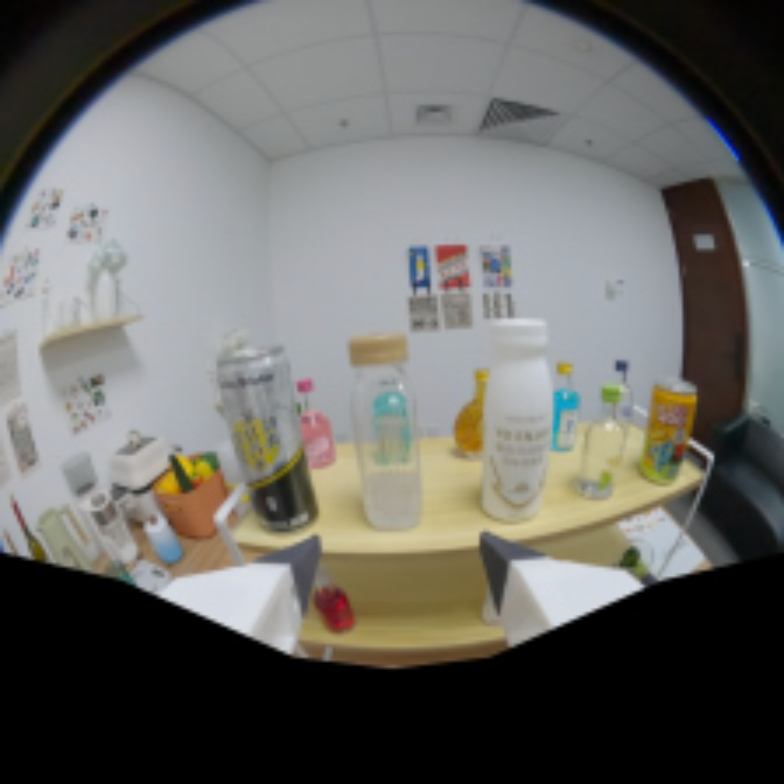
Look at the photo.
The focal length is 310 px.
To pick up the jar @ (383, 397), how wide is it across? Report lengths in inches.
1.5 in
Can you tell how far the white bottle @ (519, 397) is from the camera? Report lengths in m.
0.185 m
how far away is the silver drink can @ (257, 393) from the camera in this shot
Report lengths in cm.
18.6 cm
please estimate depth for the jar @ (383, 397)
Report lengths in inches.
7.6 in
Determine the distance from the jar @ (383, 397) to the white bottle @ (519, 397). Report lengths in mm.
88 mm
